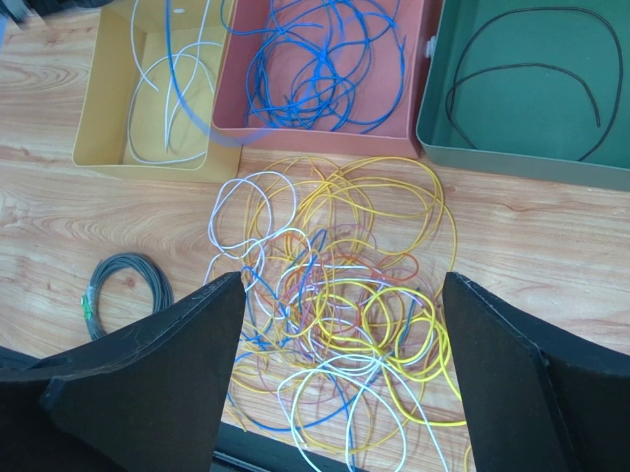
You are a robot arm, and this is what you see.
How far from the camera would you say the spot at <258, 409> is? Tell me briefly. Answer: 0.42 m or so.
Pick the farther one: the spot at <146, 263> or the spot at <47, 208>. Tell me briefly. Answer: Farther: the spot at <47, 208>
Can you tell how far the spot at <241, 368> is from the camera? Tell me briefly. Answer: The depth is 0.43 m.
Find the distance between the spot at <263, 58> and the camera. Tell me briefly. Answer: Looks like 0.47 m.
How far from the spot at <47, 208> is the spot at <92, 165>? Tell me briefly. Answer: Around 0.16 m.
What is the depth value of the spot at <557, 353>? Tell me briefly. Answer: It's 0.07 m away.
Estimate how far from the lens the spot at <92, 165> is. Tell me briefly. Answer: Estimated at 0.47 m.
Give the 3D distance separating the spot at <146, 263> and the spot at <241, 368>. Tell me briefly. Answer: Just about 0.16 m.
